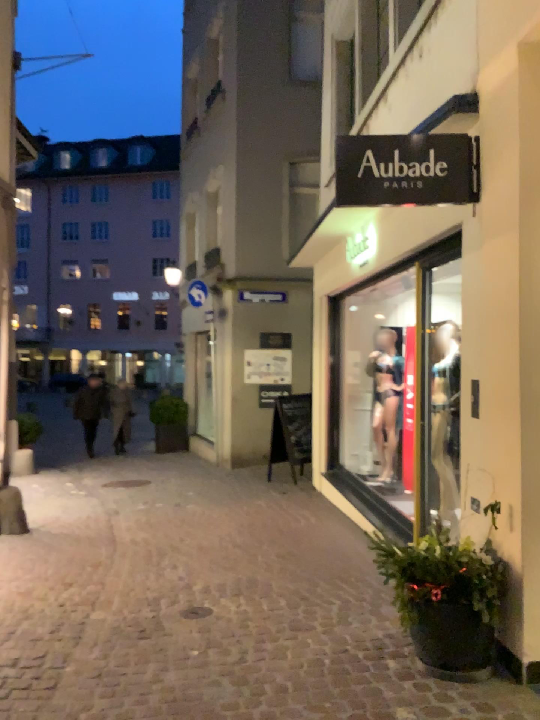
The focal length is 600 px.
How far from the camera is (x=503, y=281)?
9.21 ft

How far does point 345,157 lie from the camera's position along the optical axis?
10.7 feet

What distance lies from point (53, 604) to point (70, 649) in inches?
27.7

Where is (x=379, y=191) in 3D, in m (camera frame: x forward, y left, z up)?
(3.19, -0.59, 0.86)

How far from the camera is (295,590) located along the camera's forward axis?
3.91 metres

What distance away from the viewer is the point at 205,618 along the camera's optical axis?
11.4 ft

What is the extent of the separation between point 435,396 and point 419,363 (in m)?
0.33

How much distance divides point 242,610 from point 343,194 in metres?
2.49

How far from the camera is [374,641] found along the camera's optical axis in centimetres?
312

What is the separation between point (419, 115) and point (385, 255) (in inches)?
46.9

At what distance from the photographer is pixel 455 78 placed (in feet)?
11.0

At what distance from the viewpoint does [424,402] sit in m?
4.50

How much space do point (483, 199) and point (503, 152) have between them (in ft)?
0.85

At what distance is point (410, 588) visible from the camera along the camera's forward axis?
2822 millimetres

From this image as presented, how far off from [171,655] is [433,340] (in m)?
2.80

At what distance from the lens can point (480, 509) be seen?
2906mm

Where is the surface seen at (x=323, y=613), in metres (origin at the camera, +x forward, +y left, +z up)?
(3.52, -0.32, -1.53)

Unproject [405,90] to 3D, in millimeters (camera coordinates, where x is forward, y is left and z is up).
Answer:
(4277, -971, 1869)

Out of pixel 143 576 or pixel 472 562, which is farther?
pixel 143 576
